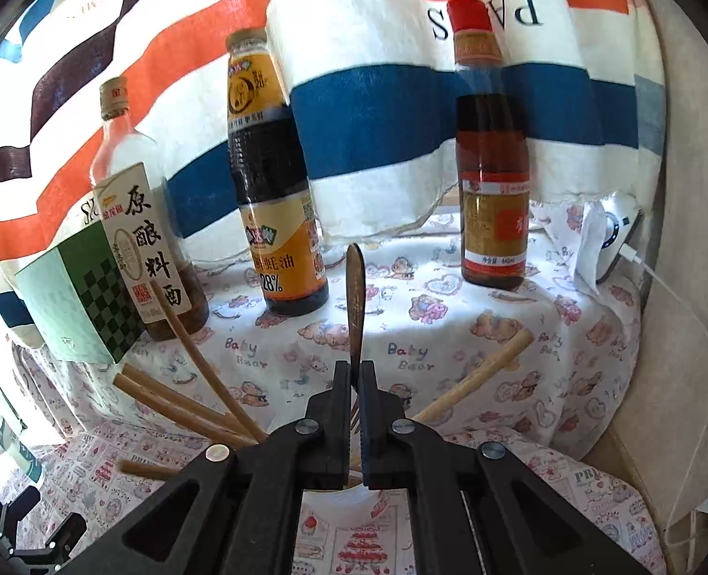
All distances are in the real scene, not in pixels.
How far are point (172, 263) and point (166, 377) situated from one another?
12.0cm

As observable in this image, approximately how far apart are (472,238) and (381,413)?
18.4cm

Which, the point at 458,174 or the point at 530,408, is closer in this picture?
the point at 458,174

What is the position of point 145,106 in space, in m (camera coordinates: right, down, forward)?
(-0.196, -0.173, 0.178)

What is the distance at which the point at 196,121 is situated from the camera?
19.6 cm

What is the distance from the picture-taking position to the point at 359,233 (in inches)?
7.22

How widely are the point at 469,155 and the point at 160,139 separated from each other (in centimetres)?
27.2

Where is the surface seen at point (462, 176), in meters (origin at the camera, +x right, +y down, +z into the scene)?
(0.087, -0.090, 0.209)

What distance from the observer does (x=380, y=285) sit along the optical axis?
264mm

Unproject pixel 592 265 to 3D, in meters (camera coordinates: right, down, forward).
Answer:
(0.216, -0.022, 0.196)

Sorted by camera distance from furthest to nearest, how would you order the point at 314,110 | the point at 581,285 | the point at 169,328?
the point at 169,328 > the point at 581,285 > the point at 314,110

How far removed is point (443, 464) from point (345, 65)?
0.187 m

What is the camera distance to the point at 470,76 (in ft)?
0.553

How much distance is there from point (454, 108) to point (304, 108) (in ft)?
0.395

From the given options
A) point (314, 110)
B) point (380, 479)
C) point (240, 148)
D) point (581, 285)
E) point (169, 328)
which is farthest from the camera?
point (169, 328)

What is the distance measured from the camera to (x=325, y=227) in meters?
0.196

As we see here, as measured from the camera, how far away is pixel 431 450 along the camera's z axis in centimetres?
6.7

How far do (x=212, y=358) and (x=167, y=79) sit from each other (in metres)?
0.258

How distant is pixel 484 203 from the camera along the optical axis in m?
0.202

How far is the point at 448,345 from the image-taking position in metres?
0.208

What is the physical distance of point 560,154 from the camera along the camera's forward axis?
6.40 inches

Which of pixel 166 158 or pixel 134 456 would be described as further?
pixel 134 456
